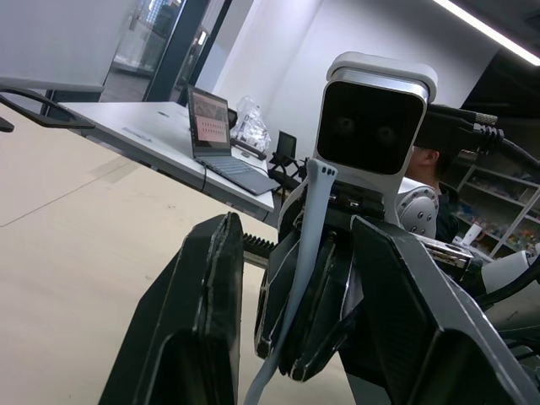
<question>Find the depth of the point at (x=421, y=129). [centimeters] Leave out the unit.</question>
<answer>13.9</answer>
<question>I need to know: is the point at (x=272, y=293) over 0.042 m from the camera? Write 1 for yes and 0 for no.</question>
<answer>1</answer>
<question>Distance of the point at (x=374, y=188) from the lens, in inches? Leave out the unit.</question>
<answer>6.0</answer>
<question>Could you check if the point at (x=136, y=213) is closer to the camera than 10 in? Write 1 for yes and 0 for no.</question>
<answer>0</answer>
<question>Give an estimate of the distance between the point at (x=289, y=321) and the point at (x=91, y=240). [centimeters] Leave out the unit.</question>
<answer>34.4</answer>
